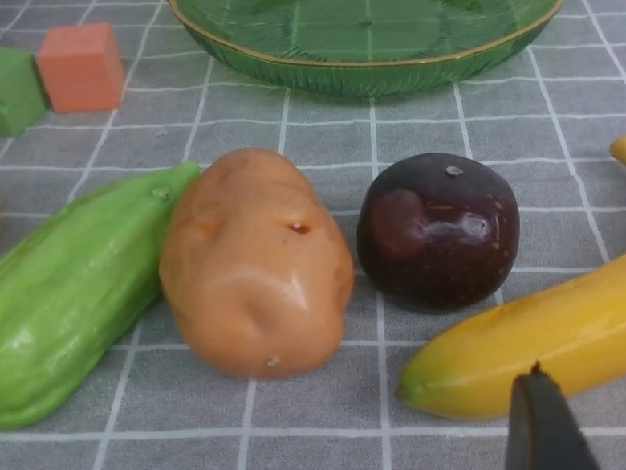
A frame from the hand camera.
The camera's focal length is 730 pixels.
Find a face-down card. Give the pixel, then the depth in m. No face-down card in view, so I can't say.
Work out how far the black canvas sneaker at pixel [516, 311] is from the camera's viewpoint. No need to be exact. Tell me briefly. I don't see any black canvas sneaker in this image.
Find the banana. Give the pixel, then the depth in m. [607, 319], 0.24 m
